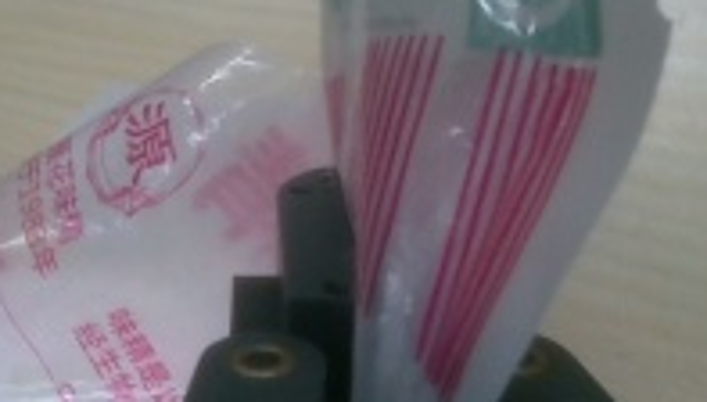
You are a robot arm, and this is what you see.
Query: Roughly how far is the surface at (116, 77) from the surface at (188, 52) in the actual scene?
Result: Measured point to point, the surface at (116, 77) and the surface at (188, 52) are 2.5 centimetres apart.
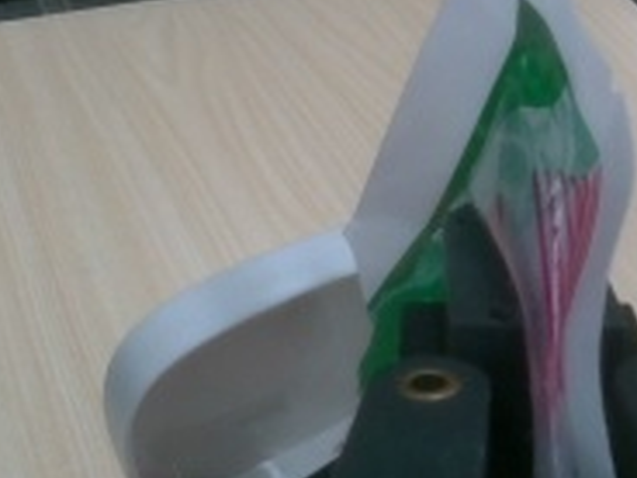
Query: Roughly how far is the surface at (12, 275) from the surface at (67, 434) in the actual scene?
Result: Measured point to point, the surface at (12, 275) and the surface at (67, 434) are 8.3 centimetres apart.
